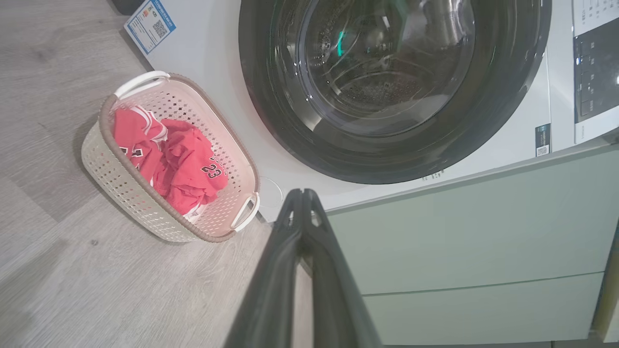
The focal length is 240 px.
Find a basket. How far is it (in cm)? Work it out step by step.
Location: (168, 94)
Edge pixels: (119, 204), (227, 123)
Apparent span = sqrt((227 - 119)^2 + (204 - 123)^2) = 135 px
Physical span: about 26.0 cm
Distance = focal length * physical span / apparent span = 240 * 26.0 / 135 = 46.2 cm
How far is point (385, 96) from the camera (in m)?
0.480
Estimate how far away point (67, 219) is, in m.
0.363
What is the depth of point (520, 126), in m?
0.437
